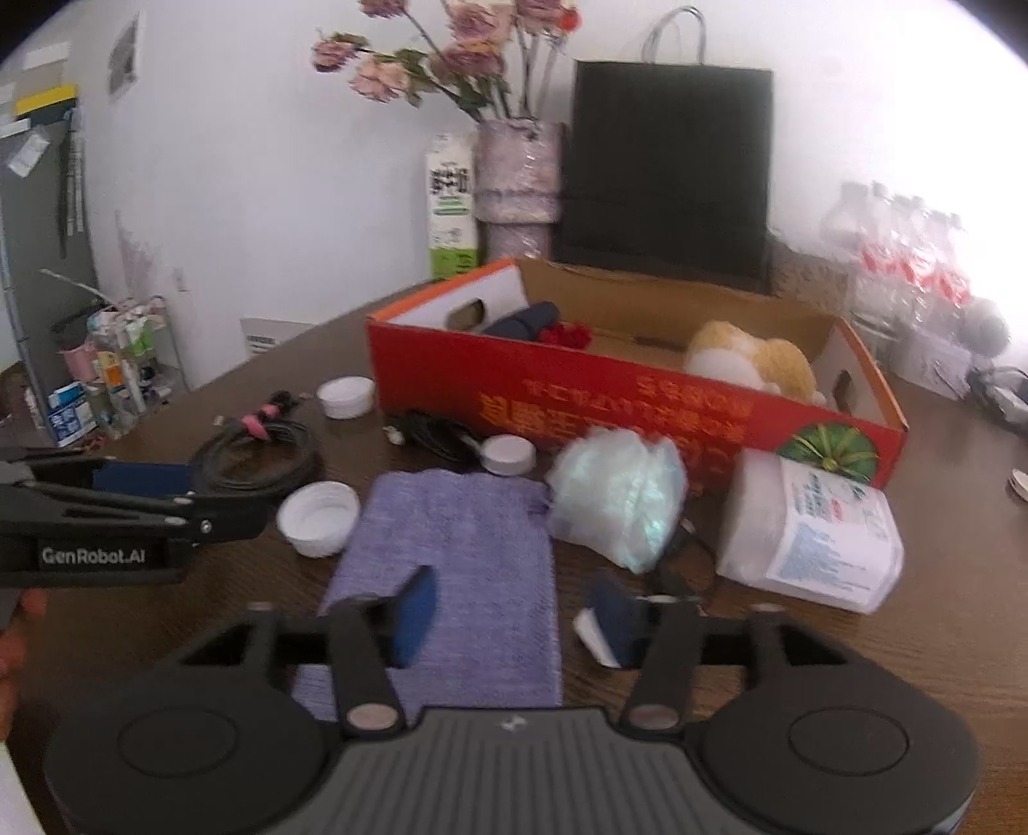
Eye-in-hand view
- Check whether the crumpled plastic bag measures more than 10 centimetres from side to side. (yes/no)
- No.
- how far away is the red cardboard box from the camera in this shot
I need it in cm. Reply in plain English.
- It's about 24.0 centimetres away.
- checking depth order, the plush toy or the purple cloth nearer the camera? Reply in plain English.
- The purple cloth, it seems.
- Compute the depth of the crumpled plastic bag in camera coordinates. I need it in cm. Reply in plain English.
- Estimated at 19.0 centimetres.
